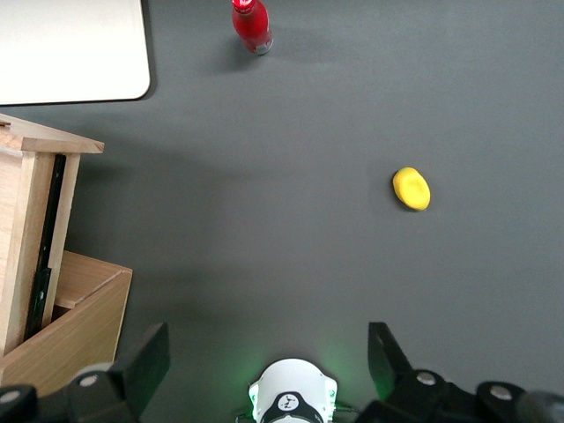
Question: Let me know the depth of the black rail seen at (48, 233). Report lengths in cm. No need to be exact.
Answer: 43 cm.

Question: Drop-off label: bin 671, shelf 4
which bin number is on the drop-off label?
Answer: Bin 671

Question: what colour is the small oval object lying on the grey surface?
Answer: The small oval object is yellow.

Question: What's the depth of pixel (251, 166) in this frame (cm)? No need to be exact.
Answer: 64 cm.

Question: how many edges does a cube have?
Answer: A cube has 12 edges.

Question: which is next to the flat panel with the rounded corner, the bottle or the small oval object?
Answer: Bottle

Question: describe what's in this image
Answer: Looking down at a grey surface with a red bottle, a yellow oval object, a wooden unit with an open drawer and a flat silver panel, with black gripper parts and a white device along the bottom edge.

